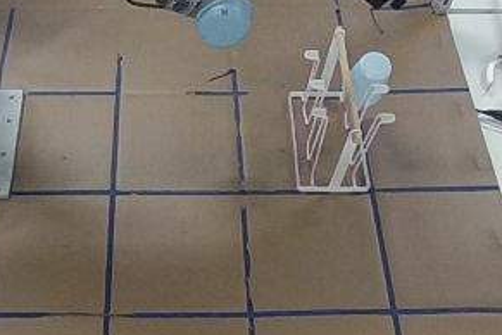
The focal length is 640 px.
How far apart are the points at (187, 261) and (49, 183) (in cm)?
30.3
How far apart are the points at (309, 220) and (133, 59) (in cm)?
51.0
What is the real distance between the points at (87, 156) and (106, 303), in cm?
30.5
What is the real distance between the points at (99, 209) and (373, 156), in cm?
52.9
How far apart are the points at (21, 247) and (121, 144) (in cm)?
28.2
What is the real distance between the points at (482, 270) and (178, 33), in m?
0.771
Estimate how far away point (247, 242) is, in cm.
112.4
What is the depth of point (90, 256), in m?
1.116
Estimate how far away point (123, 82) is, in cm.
131.2
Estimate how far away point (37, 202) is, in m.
1.172
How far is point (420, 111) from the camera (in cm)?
126.3
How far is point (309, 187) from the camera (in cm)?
118.1
